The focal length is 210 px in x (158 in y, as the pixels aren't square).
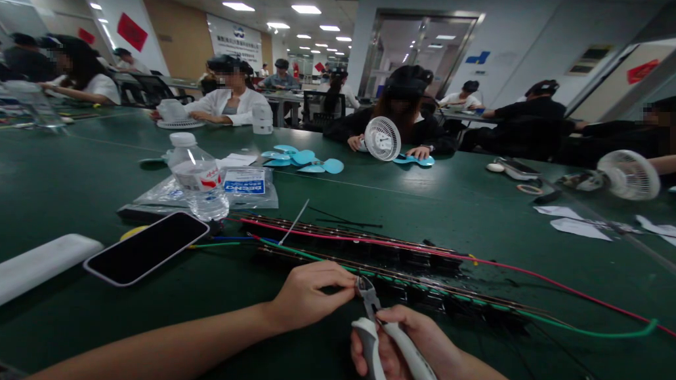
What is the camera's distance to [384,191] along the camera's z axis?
646 mm

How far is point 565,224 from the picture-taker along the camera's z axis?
58.7 centimetres

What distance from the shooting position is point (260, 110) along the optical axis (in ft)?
3.222

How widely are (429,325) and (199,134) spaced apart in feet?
4.559

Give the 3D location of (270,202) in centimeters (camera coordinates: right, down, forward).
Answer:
(-16.6, 4.0, 49.9)

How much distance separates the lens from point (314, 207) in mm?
519

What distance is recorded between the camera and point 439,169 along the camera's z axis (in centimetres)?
86.1

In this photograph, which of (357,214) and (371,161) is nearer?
(357,214)

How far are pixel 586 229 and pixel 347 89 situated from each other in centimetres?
250.4

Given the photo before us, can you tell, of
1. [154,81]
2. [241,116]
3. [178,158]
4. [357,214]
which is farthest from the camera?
[154,81]

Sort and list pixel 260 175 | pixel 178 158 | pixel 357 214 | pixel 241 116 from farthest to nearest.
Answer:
pixel 241 116 → pixel 260 175 → pixel 357 214 → pixel 178 158

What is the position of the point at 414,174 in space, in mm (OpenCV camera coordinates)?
(273, -74, 784)

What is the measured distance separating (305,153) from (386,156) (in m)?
0.349

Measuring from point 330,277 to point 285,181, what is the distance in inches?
18.00

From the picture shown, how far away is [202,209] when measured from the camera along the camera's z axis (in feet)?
1.393

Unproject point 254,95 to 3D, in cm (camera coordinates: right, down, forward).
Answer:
(-55.7, -83.2, 137.4)

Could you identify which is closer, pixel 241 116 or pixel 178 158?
pixel 178 158

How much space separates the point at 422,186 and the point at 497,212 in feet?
0.702

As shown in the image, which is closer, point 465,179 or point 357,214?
point 357,214

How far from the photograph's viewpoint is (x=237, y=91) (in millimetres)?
1412

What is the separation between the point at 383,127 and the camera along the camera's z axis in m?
0.883

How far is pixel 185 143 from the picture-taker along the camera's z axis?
0.322m

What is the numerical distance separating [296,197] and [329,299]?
357 mm
